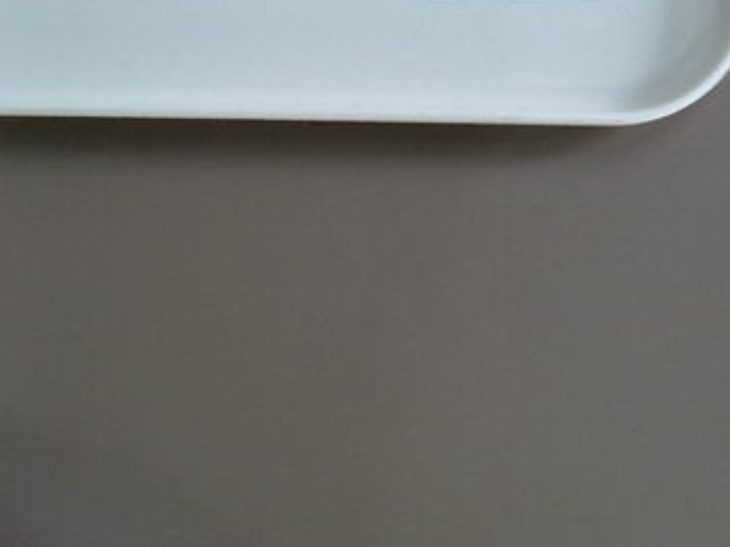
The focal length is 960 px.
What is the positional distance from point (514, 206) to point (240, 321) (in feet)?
0.270

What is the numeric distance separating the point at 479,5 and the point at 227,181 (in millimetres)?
84

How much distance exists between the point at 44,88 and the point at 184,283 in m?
0.067

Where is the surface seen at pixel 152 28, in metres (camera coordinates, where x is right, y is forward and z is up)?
(-0.059, 0.268, 0.068)

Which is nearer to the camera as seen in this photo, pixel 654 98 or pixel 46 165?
pixel 654 98

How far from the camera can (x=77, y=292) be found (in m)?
0.272

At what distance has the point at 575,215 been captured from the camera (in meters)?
0.263

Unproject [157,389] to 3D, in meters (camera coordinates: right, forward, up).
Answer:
(-0.059, 0.270, -0.033)

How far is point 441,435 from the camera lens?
265 mm

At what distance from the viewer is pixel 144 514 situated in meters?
0.270

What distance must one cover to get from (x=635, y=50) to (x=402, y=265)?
84 millimetres

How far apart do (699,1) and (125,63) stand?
0.155 m

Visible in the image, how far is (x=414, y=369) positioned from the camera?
26.5cm

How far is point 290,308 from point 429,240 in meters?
0.043

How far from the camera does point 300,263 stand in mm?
268

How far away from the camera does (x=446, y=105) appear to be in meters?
0.261

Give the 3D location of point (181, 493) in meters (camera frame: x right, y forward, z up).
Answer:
(-0.052, 0.270, -0.062)

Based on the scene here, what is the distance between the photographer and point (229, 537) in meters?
0.268

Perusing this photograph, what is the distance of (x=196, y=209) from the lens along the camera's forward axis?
0.885 feet
